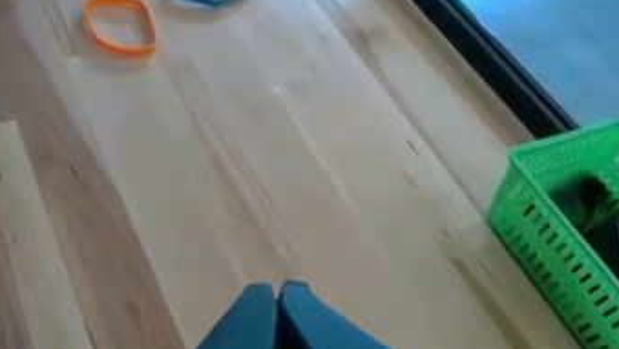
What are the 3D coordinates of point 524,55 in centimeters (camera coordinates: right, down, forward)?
(72.5, -40.3, 217.8)

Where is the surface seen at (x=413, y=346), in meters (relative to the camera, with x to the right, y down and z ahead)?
(0.057, 0.096, 0.337)

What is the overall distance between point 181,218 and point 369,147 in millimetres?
150

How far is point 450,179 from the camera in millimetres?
430

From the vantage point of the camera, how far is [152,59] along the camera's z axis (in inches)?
16.46

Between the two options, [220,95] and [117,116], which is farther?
[220,95]

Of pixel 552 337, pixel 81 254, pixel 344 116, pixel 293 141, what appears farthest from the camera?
pixel 344 116

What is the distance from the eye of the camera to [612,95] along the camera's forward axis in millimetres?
2169

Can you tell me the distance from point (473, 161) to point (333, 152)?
0.107 m

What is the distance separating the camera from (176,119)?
389mm

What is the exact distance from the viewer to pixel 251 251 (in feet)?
1.126

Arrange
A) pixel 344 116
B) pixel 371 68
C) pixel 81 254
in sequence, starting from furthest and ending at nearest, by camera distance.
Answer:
pixel 371 68
pixel 344 116
pixel 81 254

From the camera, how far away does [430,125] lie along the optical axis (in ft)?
1.506

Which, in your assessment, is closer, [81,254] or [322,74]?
[81,254]

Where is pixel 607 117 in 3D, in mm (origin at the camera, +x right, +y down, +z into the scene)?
(945, -178, 2070)

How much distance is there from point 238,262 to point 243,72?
0.527 ft

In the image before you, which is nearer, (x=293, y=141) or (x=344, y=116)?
(x=293, y=141)

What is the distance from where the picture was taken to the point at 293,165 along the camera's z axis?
394mm

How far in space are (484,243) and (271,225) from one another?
0.467ft

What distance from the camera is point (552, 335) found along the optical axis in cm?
37.2

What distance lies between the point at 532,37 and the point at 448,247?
81.19 inches

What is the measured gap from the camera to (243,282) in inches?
12.95

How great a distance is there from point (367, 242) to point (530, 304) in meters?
0.106
